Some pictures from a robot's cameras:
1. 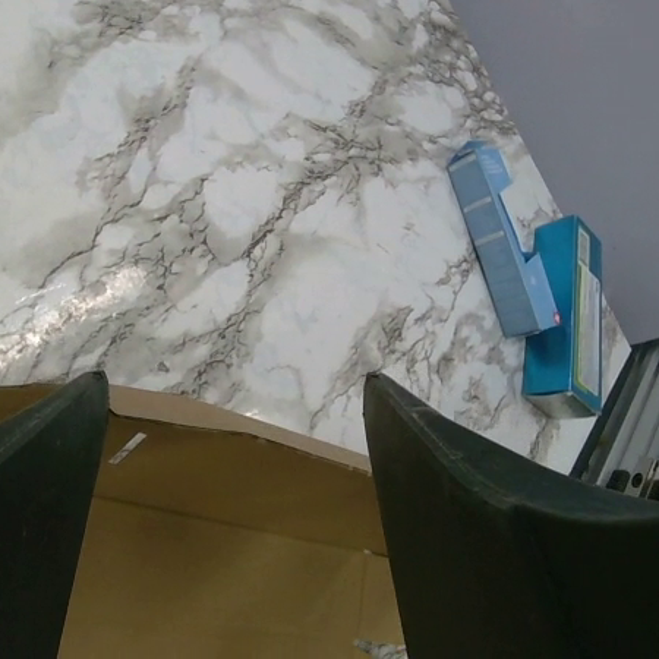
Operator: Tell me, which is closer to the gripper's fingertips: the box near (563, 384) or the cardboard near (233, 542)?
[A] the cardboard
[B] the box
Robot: A
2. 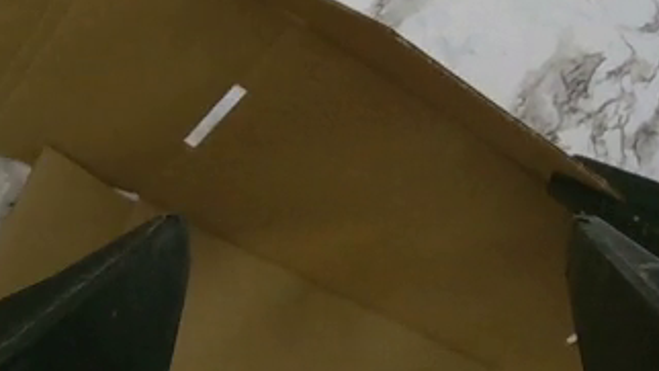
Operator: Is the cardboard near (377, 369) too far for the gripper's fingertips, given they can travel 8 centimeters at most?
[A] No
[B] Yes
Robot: B
